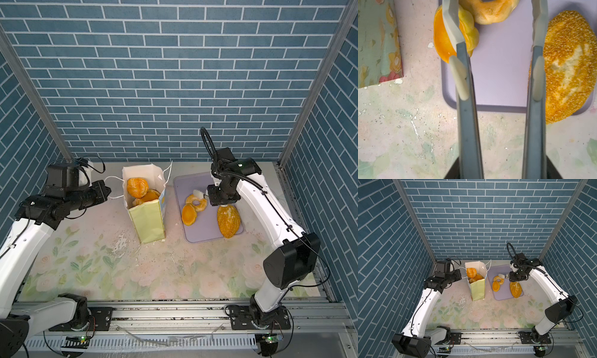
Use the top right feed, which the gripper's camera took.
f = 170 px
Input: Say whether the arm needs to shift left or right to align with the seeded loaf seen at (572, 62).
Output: right
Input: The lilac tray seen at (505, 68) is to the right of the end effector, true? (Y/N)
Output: Y
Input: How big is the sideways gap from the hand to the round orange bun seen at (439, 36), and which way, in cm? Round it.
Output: 9 cm to the left
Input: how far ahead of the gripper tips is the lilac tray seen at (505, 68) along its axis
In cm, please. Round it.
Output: 20 cm
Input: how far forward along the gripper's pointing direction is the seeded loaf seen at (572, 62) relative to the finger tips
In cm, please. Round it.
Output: 15 cm
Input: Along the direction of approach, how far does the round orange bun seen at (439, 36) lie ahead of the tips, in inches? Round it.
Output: 7 in
